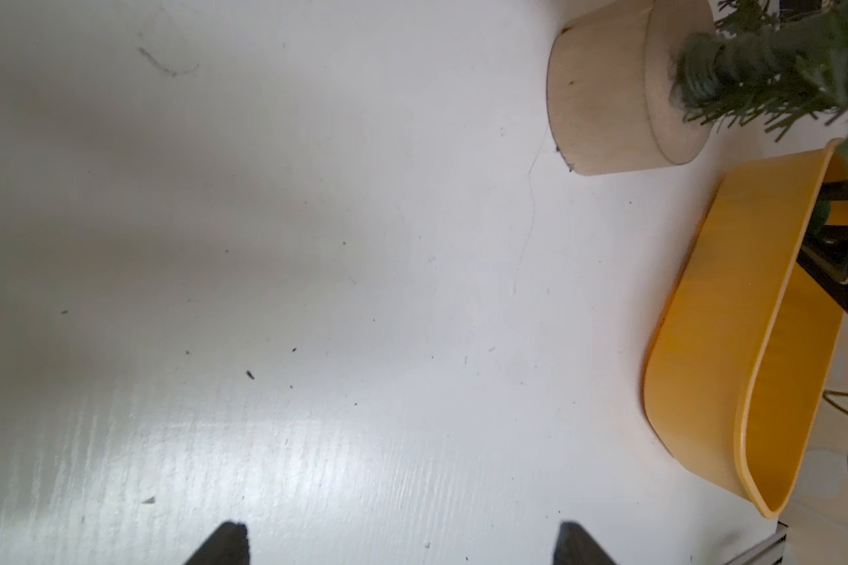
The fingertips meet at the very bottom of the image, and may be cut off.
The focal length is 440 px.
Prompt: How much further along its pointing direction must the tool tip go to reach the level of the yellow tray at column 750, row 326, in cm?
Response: The approach-axis offset between the TCP and the yellow tray at column 750, row 326 is 16.2 cm.

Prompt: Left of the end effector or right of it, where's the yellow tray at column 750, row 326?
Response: Aligning the TCP with the yellow tray at column 750, row 326 requires a shift to the right.

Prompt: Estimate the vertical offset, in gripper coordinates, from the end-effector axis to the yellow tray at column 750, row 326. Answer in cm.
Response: For the arm to point straight at the yellow tray at column 750, row 326, its up/down shift in the gripper frame is 4.3 cm down.

